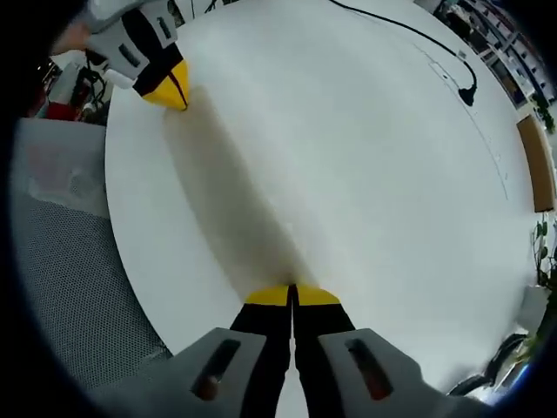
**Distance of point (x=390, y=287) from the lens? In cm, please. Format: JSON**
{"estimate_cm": 14}

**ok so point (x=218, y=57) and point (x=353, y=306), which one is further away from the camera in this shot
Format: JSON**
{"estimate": "point (x=218, y=57)"}

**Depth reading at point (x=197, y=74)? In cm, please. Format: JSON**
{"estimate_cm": 19}

